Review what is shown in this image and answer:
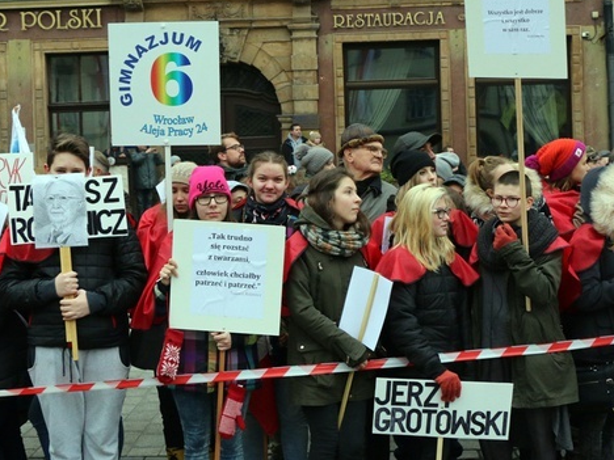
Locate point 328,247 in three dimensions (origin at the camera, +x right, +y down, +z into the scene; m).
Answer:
(0.11, 0.08, 5.41)

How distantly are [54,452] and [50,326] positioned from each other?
64 cm

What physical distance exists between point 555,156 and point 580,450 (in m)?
1.66

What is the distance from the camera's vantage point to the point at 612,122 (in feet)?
56.7

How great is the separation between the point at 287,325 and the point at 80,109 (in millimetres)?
12994

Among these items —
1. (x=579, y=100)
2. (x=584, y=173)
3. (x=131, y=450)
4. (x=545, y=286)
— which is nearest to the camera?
(x=545, y=286)

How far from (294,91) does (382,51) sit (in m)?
1.62

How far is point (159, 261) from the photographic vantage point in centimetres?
562

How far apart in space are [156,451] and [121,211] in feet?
7.99

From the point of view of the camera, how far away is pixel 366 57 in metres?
17.7

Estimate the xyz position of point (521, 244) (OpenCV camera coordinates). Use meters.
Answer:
(1.05, 0.07, 5.30)

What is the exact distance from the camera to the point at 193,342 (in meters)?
5.52

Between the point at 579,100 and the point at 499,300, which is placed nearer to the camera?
the point at 499,300

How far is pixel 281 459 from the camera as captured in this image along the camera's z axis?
259 inches

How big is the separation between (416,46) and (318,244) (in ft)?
41.9

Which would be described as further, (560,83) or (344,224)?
(560,83)

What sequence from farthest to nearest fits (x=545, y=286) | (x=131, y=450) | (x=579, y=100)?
(x=579, y=100) > (x=131, y=450) > (x=545, y=286)

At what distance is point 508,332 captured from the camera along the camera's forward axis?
5.48 meters

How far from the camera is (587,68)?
1735 centimetres

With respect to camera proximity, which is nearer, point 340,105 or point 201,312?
point 201,312

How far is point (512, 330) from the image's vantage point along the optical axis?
18.0ft

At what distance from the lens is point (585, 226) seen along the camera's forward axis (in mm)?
5611

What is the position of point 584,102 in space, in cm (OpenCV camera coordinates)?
(445, -204, 1738)
